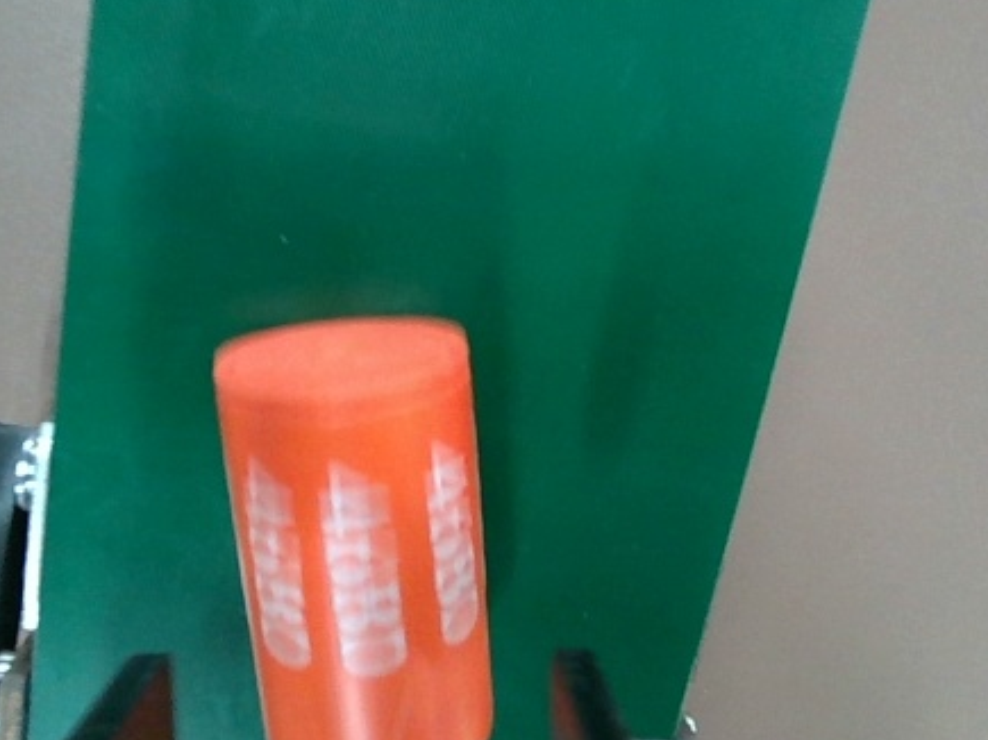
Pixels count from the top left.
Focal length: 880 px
Input: Robot, how far up or down in your own frame do you need to shift to line up with the orange cylinder at pixel (x=350, y=450)?
A. 0.050 m up
B. 0.050 m down
Output: A
